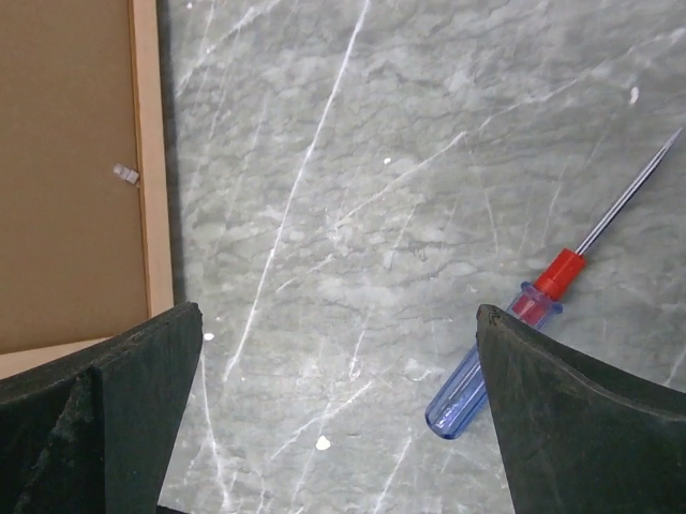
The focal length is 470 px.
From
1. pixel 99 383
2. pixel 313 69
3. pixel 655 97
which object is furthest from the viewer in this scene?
pixel 313 69

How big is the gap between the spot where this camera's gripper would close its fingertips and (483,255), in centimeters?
13.4

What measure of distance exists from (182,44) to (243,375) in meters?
0.23

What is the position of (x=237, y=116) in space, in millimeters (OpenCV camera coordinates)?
(-69, -92, 306)

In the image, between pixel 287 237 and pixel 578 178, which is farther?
pixel 287 237

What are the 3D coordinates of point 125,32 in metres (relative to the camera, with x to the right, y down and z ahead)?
(-0.148, -0.154, 0.318)

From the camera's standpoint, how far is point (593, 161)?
0.764ft

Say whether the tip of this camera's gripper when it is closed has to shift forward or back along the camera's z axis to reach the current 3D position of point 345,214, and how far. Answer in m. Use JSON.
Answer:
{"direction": "forward", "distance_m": 0.134}

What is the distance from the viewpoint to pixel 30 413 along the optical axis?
0.07m

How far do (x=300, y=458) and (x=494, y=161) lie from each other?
0.726 ft

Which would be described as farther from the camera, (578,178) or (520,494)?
(578,178)

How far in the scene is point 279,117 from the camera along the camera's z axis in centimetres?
29.6

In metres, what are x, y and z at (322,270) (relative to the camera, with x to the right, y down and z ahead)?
(-0.013, 0.008, 0.291)

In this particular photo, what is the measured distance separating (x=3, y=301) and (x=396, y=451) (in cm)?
24.3

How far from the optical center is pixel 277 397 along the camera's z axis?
30.8cm

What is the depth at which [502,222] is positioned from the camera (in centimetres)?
25.1

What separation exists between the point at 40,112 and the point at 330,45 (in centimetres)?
18.1

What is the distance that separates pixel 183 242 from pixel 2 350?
0.12m

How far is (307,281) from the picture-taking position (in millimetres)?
295

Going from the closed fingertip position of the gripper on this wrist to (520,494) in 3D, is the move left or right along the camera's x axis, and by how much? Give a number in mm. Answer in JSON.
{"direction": "right", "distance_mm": 44}

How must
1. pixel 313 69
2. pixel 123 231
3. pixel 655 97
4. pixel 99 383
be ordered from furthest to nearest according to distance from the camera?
1. pixel 123 231
2. pixel 313 69
3. pixel 655 97
4. pixel 99 383

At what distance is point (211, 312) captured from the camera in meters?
0.32

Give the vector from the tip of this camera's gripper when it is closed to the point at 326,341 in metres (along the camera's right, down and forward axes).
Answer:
(-0.008, 0.035, 0.143)

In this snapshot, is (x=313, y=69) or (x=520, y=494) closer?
(x=520, y=494)

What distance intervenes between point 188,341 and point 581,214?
201 millimetres

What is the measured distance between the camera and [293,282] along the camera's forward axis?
0.30 meters

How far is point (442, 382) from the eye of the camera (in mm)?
268
